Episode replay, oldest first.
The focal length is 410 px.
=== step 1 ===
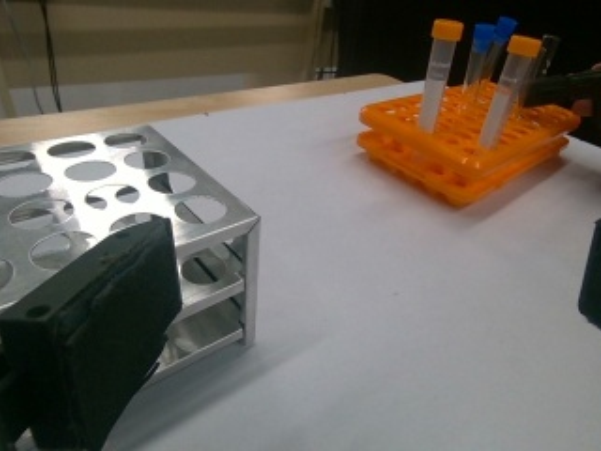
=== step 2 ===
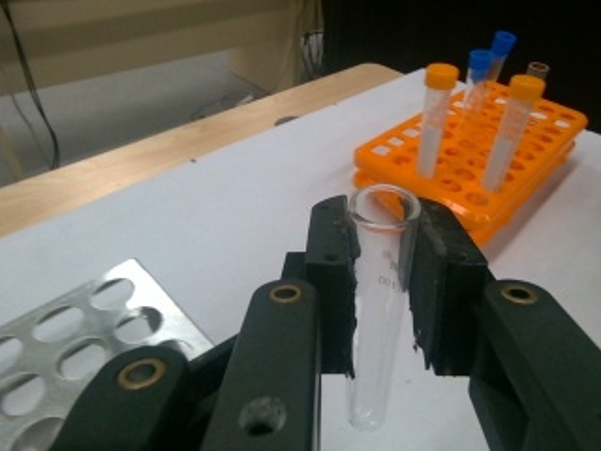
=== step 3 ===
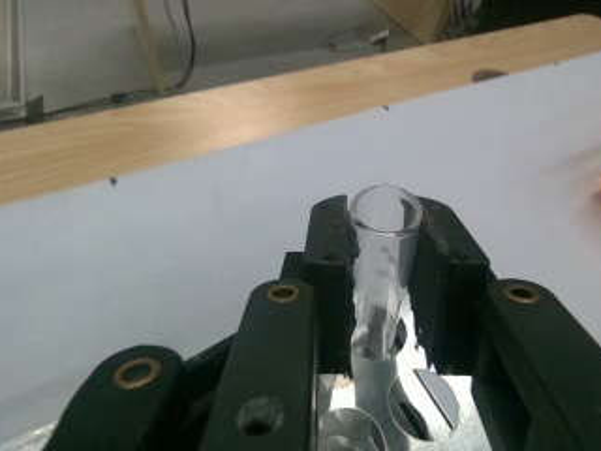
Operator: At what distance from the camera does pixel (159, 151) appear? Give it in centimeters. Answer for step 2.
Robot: ~45.9 centimetres.
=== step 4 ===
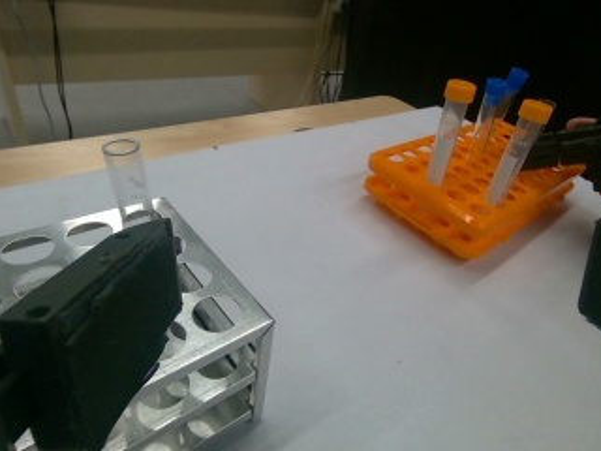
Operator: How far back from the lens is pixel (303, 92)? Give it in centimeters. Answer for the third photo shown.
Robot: ~36.0 centimetres.
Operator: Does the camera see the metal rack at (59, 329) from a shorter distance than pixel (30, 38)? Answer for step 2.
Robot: Yes.
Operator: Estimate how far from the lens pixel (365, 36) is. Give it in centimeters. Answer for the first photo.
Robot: ~143.4 centimetres.
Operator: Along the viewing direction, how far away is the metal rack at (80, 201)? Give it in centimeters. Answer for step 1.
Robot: ~15.6 centimetres.
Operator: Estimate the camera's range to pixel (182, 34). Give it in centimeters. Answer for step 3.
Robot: ~146.2 centimetres.
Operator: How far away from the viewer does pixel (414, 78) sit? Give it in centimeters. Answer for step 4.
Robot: ~144.3 centimetres.
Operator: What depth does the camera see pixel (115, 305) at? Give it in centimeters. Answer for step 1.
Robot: ~6.9 centimetres.
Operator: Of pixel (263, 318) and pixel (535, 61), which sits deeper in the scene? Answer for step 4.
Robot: Pixel (535, 61).
